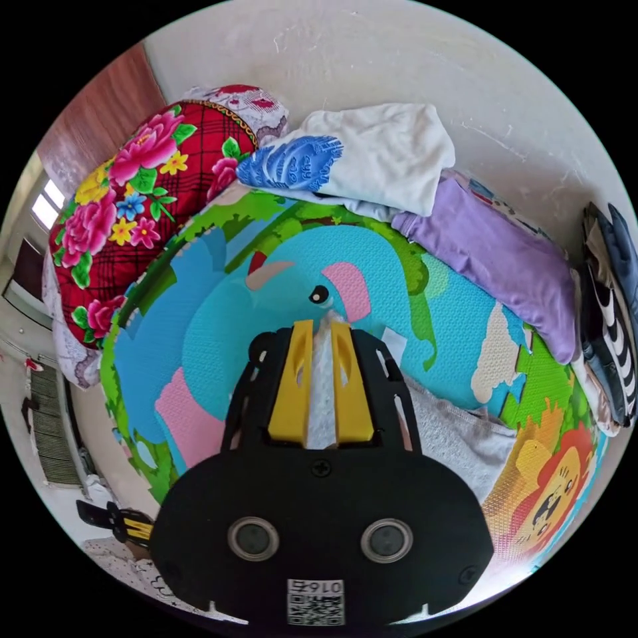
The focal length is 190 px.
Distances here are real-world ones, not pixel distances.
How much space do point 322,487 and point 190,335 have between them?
1.261 ft

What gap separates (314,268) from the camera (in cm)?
33.6

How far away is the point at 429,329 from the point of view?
0.27m

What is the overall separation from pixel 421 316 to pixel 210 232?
21.07 inches

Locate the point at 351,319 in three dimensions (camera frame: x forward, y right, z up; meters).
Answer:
(0.294, 0.047, 0.011)

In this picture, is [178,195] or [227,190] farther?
[227,190]

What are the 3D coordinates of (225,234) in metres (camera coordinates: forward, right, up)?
(0.406, -0.242, 0.231)

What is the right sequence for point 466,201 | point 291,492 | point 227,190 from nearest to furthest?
point 291,492, point 466,201, point 227,190

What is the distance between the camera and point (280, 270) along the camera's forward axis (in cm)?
34.3

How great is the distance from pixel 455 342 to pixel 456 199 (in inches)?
13.34

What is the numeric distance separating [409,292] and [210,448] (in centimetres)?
43.4

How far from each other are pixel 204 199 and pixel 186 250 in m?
0.20

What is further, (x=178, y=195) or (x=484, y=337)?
(x=178, y=195)

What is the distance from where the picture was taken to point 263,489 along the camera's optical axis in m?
0.04

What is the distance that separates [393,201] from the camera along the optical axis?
10.71 inches

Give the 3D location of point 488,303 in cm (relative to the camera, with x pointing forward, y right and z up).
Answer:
(26.9, 31.4, 4.2)

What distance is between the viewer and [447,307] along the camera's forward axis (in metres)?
0.28

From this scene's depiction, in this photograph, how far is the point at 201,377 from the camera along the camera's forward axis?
29.0 centimetres

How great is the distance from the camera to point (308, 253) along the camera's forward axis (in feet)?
1.15

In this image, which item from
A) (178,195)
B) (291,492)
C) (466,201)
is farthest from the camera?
(178,195)

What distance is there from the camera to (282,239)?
37.2 centimetres

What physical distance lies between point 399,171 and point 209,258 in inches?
17.27

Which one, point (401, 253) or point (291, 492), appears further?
point (401, 253)
